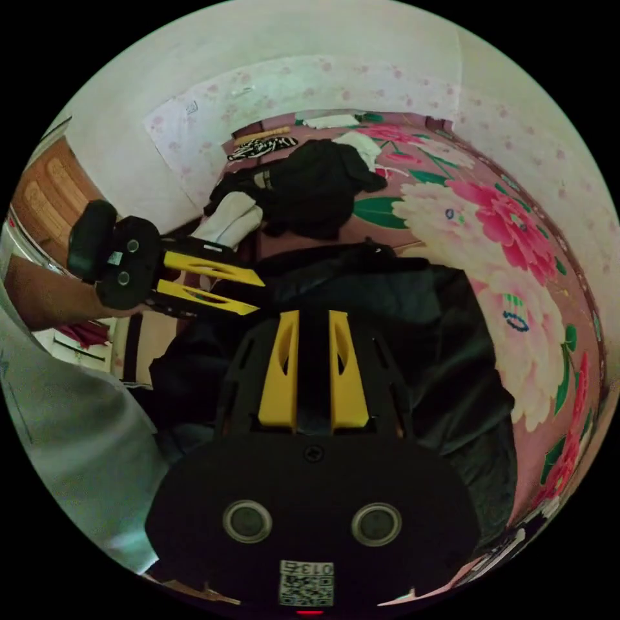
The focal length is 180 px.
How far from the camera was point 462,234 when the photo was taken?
306mm

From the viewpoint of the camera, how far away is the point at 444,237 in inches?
12.00

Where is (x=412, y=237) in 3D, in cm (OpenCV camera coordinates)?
(20.1, -15.6, 30.9)

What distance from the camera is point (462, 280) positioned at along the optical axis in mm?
223

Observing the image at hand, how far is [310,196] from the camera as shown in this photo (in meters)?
0.351

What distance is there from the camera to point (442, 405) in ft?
0.496

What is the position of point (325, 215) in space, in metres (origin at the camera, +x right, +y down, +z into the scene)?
(0.027, -0.201, 0.331)

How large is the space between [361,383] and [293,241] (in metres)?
0.305

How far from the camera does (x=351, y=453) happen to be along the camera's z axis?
0.044 m

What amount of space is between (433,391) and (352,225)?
1.032 feet

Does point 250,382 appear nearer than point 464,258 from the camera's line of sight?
Yes

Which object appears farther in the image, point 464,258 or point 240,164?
point 240,164

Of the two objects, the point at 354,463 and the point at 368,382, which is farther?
the point at 368,382

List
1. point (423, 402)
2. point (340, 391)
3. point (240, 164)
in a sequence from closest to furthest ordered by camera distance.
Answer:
1. point (340, 391)
2. point (423, 402)
3. point (240, 164)

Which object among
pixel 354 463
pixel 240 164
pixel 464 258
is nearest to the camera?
pixel 354 463

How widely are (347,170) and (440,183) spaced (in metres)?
0.324

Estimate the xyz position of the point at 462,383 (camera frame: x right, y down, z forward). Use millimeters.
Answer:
(178, 80, 160)

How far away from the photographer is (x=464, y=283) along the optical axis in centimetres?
22.1

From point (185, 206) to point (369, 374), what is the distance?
178.0 cm

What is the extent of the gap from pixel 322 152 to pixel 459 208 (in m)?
0.405

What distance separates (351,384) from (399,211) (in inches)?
16.53

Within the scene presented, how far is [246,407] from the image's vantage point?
63mm

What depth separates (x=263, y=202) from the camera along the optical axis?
0.351 meters
